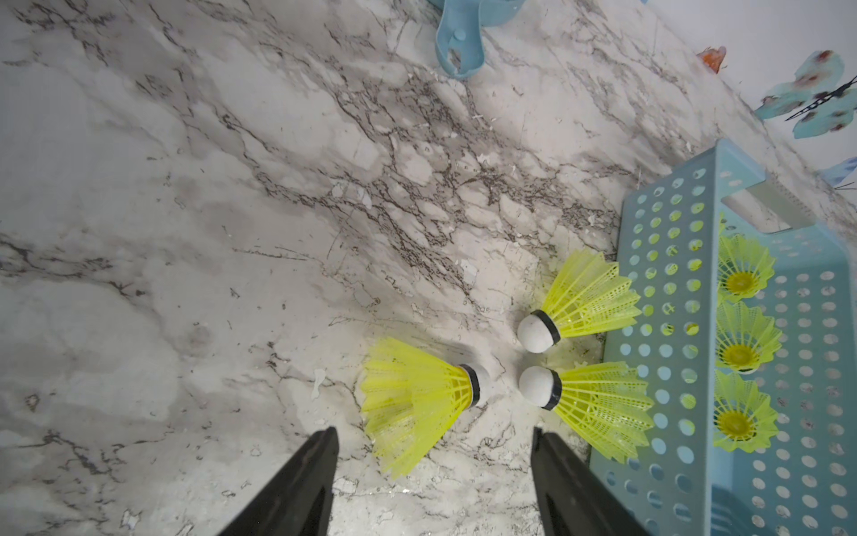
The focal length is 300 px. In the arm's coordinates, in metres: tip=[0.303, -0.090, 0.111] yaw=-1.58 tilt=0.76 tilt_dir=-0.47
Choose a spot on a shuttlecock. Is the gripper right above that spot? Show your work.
Shuttlecock: pixel (590, 300)
Spot straight below the gripper: (370, 393)
Gap right in the image ≈ 0.145 m
Gap up in the image ≈ 0.054 m
Image right, in the arm's axes = (cos(yaw), sin(yaw)) = (cos(-1.58), sin(-1.58)) = (-0.009, -1.000)
Image up, in the arm's axes = (-sin(yaw), cos(yaw)) = (1.000, -0.009)
Move = gap right × image right + gap up × image up = 0.145 × (-0.009, -1.000) + 0.054 × (1.000, -0.009) = (0.053, -0.145) m
New position = tip + move = (0.303, -0.090) + (0.053, -0.145) = (0.356, -0.235) m
Distance to move = √(0.053² + (-0.145)²) = 0.154 m
Lined up (within 0.02 m)? 0.154 ≥ 0.02, so no
